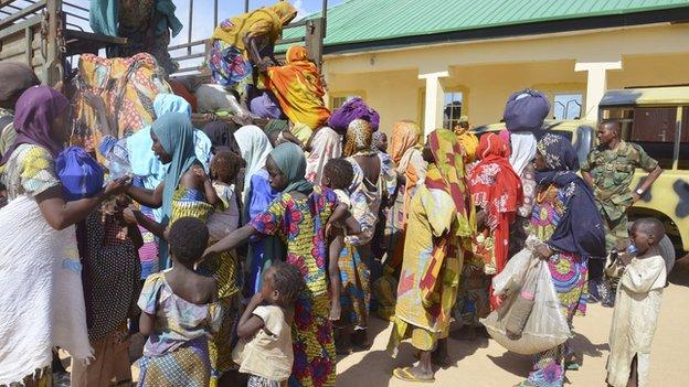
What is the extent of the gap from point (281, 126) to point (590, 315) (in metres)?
3.64

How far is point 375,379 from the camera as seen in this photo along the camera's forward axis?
365 cm

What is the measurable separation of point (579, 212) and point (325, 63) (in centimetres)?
1038

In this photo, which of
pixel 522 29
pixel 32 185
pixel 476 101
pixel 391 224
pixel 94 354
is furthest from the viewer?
pixel 476 101

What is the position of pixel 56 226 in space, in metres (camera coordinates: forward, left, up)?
(2.12, 1.17, -0.13)

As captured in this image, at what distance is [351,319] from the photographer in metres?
3.98

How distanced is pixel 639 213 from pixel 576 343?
277cm

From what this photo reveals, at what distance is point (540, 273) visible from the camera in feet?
11.4

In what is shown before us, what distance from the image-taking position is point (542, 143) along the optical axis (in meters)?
3.85

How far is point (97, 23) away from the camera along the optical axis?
492 cm

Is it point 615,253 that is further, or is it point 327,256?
point 615,253

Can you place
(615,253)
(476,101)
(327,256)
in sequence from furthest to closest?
(476,101) > (615,253) > (327,256)

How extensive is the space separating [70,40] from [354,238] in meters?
3.02

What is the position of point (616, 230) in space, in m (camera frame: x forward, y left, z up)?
(5.68, -2.96, -0.41)

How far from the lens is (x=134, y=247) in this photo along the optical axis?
272cm

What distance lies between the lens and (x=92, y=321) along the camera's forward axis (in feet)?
8.30

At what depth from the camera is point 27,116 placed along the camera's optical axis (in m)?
2.17

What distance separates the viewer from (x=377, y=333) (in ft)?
14.8

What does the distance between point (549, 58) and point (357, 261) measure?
7283mm

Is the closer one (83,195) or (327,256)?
(83,195)

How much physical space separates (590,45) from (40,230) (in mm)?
9289

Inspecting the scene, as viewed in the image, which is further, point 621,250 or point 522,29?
point 522,29

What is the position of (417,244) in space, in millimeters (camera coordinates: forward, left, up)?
(3453, -486, -336)
